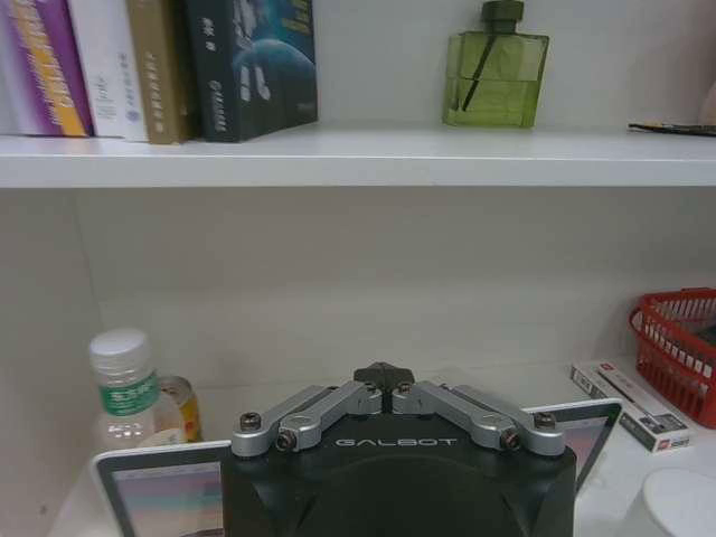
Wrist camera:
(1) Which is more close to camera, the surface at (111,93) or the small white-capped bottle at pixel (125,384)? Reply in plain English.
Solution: The surface at (111,93) is in front.
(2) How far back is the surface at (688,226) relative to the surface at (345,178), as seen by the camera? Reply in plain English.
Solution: Something like 348 millimeters.
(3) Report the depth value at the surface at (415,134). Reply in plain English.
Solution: Looks like 367 millimeters.
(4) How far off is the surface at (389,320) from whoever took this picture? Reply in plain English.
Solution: Roughly 589 millimeters from the viewpoint.
